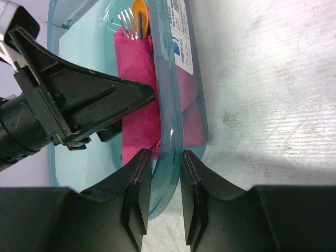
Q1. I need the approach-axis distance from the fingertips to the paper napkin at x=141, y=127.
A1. roughly 62 mm

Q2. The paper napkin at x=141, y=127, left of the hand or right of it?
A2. left

